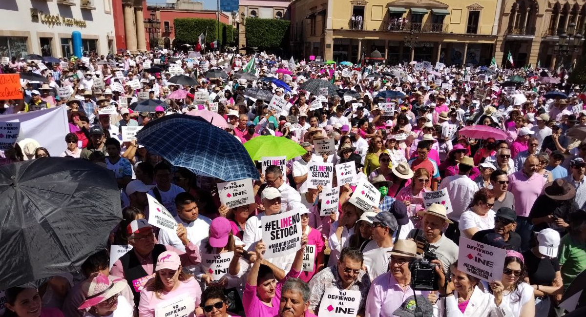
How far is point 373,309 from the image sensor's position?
3.20m

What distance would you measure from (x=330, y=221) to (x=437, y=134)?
4682 millimetres

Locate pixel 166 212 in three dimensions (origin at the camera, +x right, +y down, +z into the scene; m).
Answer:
(-1.15, 0.50, 3.59)

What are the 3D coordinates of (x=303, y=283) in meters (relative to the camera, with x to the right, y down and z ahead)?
(0.08, 0.96, 3.02)

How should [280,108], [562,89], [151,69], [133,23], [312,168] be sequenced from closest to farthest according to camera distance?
[312,168] → [280,108] → [151,69] → [562,89] → [133,23]

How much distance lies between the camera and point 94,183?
11.1ft

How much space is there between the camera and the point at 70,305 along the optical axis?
3.09 meters

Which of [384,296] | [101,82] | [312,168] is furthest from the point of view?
[101,82]

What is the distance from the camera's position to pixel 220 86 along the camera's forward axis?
1520 centimetres

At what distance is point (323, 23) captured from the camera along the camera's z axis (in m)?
50.1

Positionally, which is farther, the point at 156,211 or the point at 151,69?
the point at 151,69

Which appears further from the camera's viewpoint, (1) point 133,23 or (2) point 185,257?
(1) point 133,23

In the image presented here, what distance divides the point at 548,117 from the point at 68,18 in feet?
107

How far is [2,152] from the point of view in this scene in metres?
6.12

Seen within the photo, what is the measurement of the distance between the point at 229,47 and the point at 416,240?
59.2 m

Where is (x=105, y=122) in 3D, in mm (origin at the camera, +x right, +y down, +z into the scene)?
(-3812, -739, 8008)

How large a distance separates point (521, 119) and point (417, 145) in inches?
169

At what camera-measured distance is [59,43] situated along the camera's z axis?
29.1m

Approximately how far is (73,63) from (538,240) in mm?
23184

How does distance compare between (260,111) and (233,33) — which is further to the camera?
(233,33)

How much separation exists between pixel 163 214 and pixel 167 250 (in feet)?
1.17

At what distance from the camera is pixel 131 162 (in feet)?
21.4

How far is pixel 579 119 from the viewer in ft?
29.4
